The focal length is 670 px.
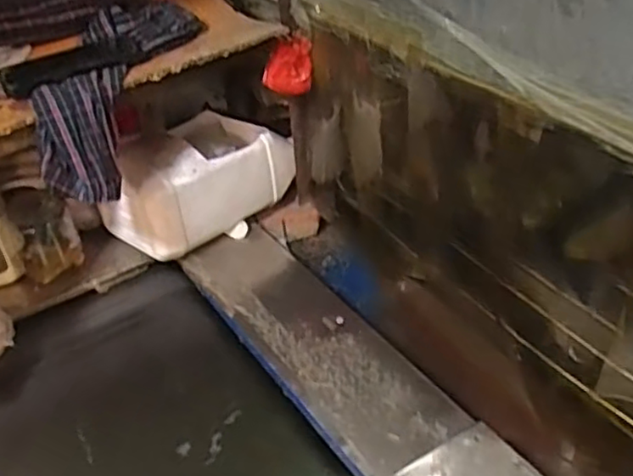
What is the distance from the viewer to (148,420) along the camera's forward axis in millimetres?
735

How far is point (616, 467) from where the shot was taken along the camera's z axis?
2.334 ft

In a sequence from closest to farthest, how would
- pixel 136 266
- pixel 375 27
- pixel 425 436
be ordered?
pixel 425 436
pixel 375 27
pixel 136 266

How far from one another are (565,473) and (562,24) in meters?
0.46

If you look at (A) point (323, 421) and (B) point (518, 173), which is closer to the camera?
(A) point (323, 421)

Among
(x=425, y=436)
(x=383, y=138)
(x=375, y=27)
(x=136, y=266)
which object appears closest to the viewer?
(x=425, y=436)

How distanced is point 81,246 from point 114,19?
31.7cm

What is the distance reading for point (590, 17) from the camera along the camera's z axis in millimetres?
511

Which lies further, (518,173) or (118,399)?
(518,173)

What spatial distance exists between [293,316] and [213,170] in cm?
24.1

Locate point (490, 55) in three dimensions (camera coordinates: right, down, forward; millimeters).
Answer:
(162, -169, 619)

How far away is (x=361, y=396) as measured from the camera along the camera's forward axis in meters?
0.72

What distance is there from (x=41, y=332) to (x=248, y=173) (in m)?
0.35

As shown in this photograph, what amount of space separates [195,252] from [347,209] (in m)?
0.23

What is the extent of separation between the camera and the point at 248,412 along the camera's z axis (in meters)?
0.73

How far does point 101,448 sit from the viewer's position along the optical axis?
2.342ft

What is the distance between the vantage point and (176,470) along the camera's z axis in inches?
26.77

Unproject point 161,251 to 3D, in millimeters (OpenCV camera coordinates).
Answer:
(-211, 18, 905)

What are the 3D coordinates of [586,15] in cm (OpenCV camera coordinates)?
(20.9, -17.1, 51.4)

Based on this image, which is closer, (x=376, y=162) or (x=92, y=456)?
(x=92, y=456)

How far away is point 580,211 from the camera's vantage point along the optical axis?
38.90 inches

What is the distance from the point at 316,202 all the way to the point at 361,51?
311 millimetres

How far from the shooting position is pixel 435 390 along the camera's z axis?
0.72m
